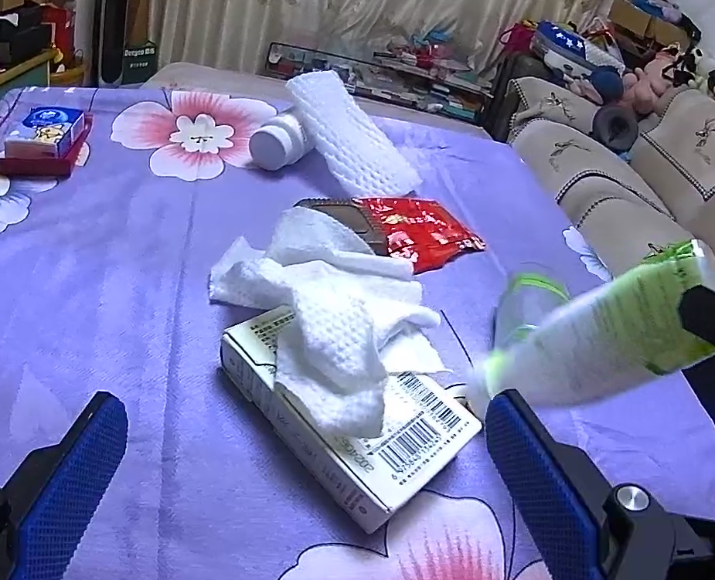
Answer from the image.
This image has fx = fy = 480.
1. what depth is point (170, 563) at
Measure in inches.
6.4 in
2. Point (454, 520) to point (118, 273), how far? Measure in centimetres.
24.4 cm
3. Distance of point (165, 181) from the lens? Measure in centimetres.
36.4 cm
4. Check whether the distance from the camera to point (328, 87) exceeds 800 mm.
no
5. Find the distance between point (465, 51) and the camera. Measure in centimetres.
268.6 cm
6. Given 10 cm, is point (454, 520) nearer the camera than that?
no
